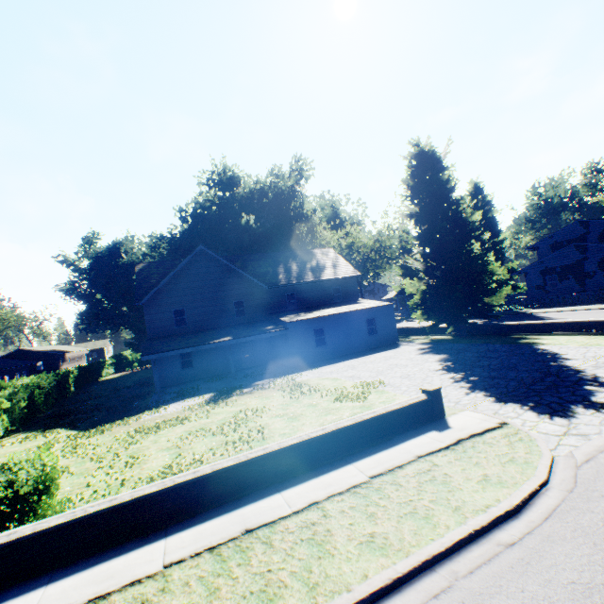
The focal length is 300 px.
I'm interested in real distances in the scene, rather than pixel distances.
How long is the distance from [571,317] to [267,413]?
84.2ft

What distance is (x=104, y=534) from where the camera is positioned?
5.68 m

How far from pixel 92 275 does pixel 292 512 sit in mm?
74902

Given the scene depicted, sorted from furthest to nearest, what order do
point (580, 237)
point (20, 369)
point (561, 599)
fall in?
point (20, 369), point (580, 237), point (561, 599)

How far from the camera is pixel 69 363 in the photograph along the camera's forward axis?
6606 centimetres

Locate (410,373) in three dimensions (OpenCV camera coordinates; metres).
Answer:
(5.38, 3.55, 15.04)

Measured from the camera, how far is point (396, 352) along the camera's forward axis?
2158 cm

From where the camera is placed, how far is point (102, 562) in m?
5.23

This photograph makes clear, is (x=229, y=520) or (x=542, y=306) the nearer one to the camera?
(x=229, y=520)

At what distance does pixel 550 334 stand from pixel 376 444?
1710 centimetres

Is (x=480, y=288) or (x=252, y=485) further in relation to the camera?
(x=480, y=288)

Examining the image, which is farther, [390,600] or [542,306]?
[542,306]

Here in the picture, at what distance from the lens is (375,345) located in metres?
26.0

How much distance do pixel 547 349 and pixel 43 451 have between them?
19.8 meters

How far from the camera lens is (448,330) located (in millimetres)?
25484

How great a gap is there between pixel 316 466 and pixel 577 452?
5440 millimetres

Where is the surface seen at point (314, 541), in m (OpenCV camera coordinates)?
(0.21, 3.86, 4.87)

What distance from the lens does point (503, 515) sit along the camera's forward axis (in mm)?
4793

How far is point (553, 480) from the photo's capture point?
17.9 ft

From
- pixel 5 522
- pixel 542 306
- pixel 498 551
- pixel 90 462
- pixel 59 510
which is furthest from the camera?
pixel 542 306

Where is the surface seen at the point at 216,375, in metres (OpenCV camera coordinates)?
(-7.23, 6.19, 25.58)

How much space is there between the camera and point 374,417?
804 centimetres

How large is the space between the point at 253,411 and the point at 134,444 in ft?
14.9
